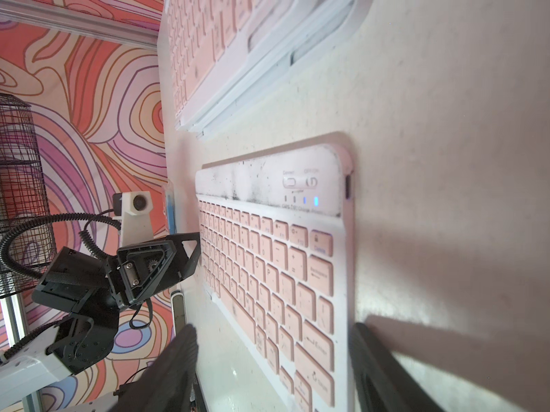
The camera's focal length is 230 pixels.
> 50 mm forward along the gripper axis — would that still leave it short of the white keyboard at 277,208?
Yes
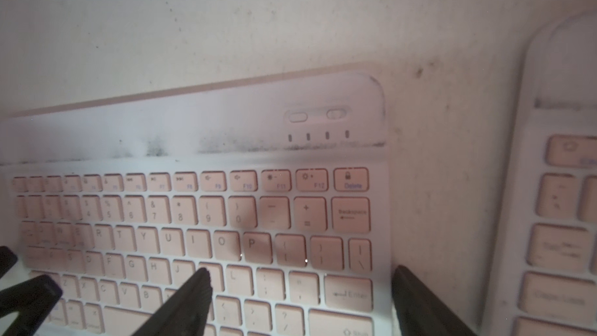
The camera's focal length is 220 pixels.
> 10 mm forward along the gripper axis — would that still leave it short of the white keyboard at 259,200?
Yes
